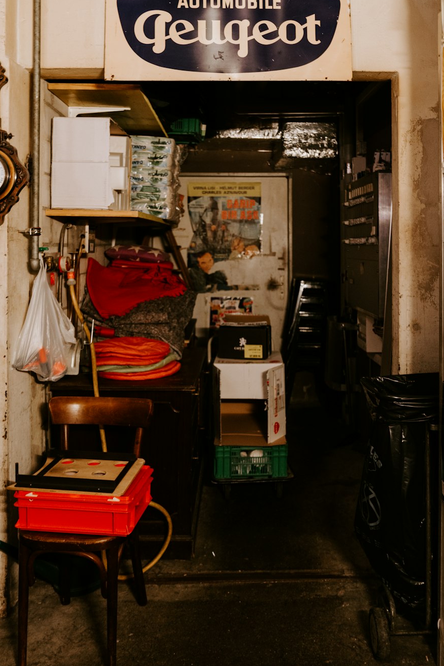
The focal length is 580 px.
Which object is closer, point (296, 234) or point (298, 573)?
point (298, 573)

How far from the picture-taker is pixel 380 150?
4.18 metres

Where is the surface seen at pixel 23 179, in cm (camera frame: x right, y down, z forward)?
(-81, -62, 239)

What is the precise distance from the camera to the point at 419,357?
2.54 meters

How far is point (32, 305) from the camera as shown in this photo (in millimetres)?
2553

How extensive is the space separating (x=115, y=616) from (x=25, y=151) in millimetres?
1898

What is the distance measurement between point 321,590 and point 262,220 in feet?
12.1

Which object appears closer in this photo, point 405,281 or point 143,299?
point 405,281

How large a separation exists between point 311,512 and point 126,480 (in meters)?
1.63

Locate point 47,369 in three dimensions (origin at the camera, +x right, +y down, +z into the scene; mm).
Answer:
(-769, 160, 2571)

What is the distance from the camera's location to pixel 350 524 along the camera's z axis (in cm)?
326

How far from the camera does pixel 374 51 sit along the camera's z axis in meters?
2.51

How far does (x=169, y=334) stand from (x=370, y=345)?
4.70ft

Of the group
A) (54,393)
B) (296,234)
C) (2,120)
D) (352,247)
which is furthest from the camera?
(296,234)

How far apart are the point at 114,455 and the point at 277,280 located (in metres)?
3.56

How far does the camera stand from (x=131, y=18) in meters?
2.51

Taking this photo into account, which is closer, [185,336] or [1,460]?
[1,460]

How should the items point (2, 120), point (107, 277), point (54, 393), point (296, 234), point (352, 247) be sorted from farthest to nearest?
point (296, 234), point (352, 247), point (107, 277), point (54, 393), point (2, 120)

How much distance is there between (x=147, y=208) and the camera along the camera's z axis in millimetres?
3336

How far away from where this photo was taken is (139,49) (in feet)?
8.26

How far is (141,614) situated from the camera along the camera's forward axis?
2.43 meters

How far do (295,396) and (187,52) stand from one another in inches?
147

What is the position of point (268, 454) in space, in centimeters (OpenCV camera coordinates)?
(28, 73, 351)
